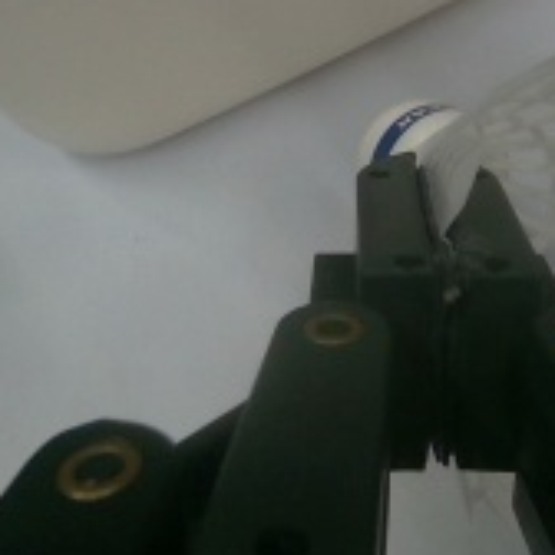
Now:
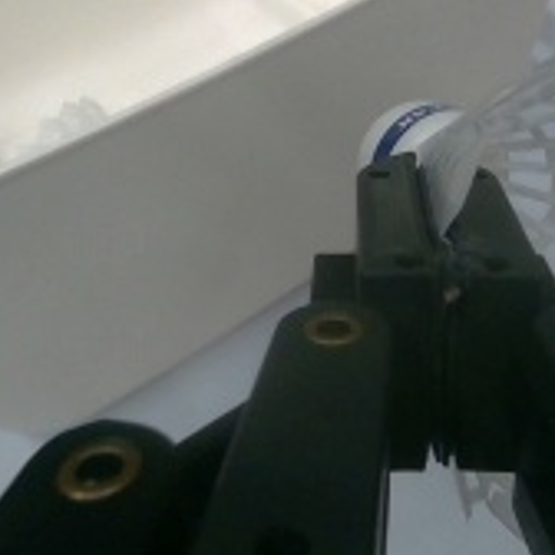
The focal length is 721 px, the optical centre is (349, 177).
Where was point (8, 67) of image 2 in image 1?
out of view
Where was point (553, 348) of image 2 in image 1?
on the gripper
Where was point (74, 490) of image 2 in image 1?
on the gripper
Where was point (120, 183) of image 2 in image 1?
out of view
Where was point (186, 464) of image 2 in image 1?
on the gripper
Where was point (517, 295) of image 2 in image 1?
on the gripper
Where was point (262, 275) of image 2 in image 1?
out of view
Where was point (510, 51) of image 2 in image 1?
out of view
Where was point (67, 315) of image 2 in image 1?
out of view
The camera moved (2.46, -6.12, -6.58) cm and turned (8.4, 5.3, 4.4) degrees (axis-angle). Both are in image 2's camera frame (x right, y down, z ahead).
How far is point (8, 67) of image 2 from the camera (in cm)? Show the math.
Same point in image 1: out of view, so can't triangulate
Depth ≈ 32.9 cm
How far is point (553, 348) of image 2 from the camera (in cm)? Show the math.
Same point in image 1: it moves with the camera, so can't triangulate
Depth ≈ 6.9 cm
